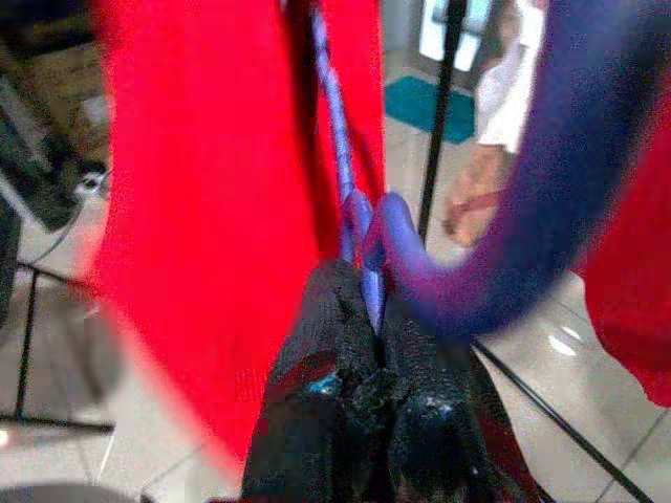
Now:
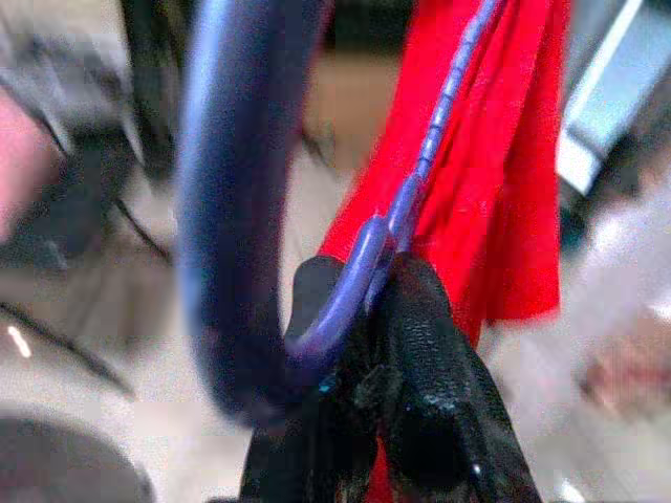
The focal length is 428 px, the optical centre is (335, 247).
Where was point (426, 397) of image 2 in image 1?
on the gripper
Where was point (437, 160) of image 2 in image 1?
moved
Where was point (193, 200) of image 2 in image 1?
moved
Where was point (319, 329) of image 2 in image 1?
moved
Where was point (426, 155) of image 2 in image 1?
moved
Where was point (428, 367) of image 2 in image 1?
on the gripper
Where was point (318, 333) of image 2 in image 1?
moved
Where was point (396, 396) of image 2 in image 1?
on the gripper
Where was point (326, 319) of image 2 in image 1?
moved
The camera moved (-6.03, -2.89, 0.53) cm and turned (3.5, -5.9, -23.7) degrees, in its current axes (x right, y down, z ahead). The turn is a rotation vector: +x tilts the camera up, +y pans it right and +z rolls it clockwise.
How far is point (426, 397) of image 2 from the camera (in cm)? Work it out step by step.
In image 1: it moves with the camera, so can't triangulate
Estimated depth ≈ 5.7 cm
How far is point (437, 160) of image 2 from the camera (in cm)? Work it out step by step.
In image 1: it moved, so can't triangulate
Estimated depth ≈ 10.6 cm
